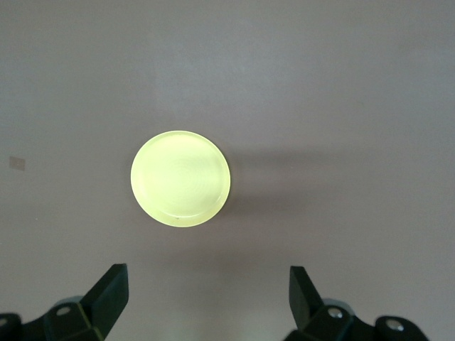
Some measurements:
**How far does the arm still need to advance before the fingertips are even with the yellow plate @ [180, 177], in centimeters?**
36.8

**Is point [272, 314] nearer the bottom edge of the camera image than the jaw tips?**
yes

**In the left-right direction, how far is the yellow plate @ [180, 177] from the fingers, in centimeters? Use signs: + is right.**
-7.8

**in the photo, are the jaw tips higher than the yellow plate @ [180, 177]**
no

